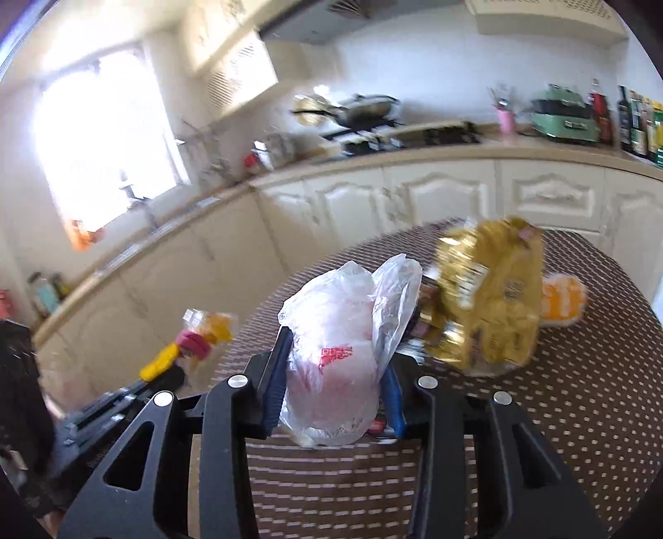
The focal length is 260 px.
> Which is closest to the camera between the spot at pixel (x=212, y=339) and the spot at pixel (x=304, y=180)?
spot at pixel (x=212, y=339)
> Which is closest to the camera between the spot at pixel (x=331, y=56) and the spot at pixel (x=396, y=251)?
spot at pixel (x=396, y=251)
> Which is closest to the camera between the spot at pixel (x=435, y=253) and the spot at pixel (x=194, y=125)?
spot at pixel (x=435, y=253)
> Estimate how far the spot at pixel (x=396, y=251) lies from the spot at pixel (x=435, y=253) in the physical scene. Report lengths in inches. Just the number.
2.7
